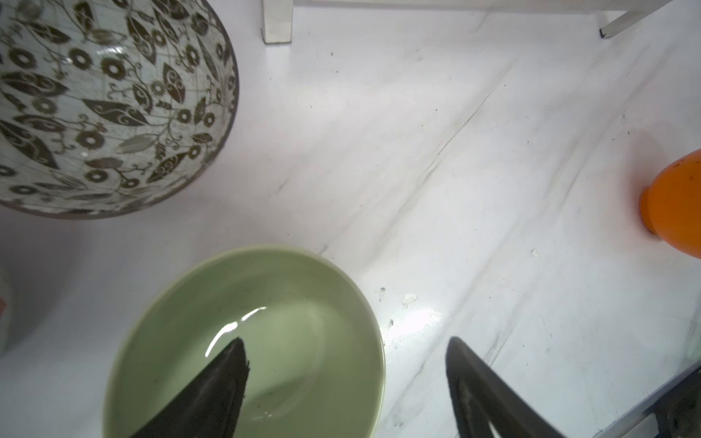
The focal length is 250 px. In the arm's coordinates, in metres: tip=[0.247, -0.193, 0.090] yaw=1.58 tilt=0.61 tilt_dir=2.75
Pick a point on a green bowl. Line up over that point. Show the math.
Green bowl: at (322, 384)
Where the gripper would land: (315, 304)
Offset right in the picture: about 0.004 m
Offset up in the picture: about -0.045 m
Picture right, in the arm's axes = (cos(yaw), sin(yaw)) = (cos(1.58), sin(1.58)) = (-0.009, 1.000)
Picture up, in the arm's axes = (-sin(yaw), cos(yaw)) = (-1.000, -0.009)
Move = offset right * picture right + offset up * picture up = 0.004 * (-0.009, 1.000) + (-0.045) * (-1.000, -0.009) = (0.045, 0.004) m
New position = tip + move = (0.247, -0.193) + (0.045, 0.004) = (0.292, -0.189) m
Length of the move = sqrt(0.045^2 + 0.004^2) = 0.045 m
Already lined up (within 0.02 m)? 0.045 >= 0.02, so no
